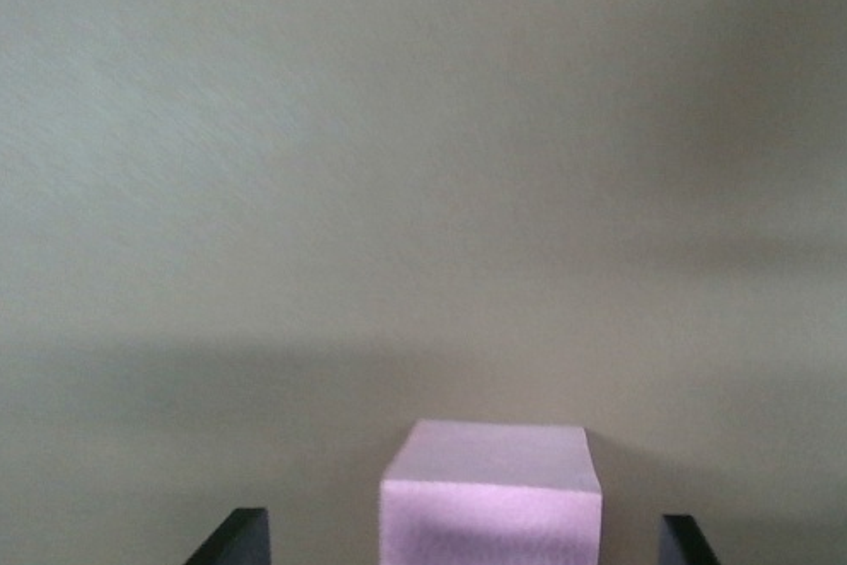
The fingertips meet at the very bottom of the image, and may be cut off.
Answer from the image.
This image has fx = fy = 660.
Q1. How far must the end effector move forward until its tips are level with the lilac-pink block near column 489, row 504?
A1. About 0.6 in.

